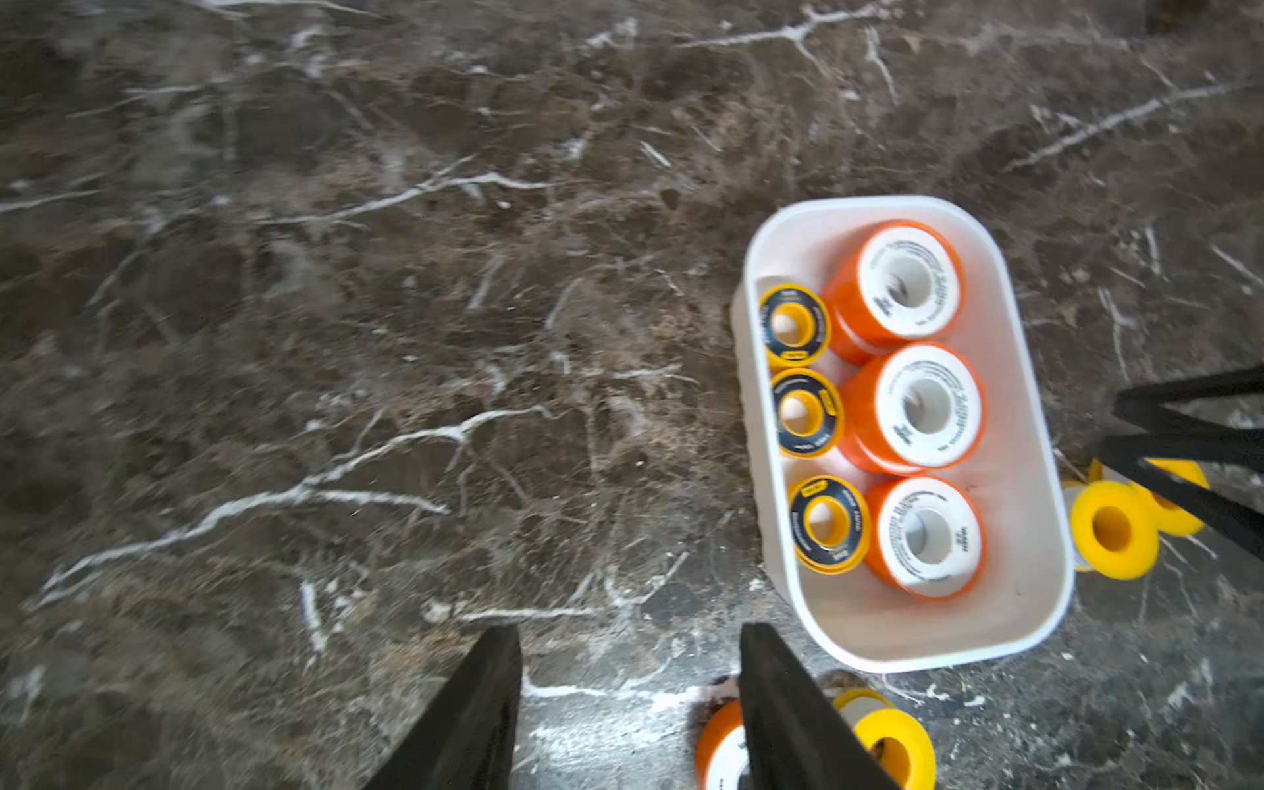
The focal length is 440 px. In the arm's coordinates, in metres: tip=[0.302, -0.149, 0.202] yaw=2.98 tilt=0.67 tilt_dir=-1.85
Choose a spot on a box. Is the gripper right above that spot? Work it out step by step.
Box: at (1026, 547)
Going straight down, the gripper lands at: (600, 541)
Error right in the picture ≈ 0.246 m
Error up in the picture ≈ 0.000 m
Picture right, in the arm's axes = (cos(yaw), sin(yaw)) = (cos(2.98), sin(2.98)) = (-0.987, 0.161)
Picture up, in the arm's axes = (-sin(yaw), cos(yaw)) = (-0.161, -0.987)
Move = error right × picture right + error up × picture up = 0.246 × (-0.987, 0.161) + 0.000 × (-0.161, -0.987) = (-0.243, 0.040) m
Goal = tip + move = (0.302, -0.149) + (-0.243, 0.040) = (0.059, -0.109) m
Length of the move = √((-0.243)² + 0.040²) = 0.246 m
Lined up (within 0.02 m)? 0.246 ≥ 0.02, so no
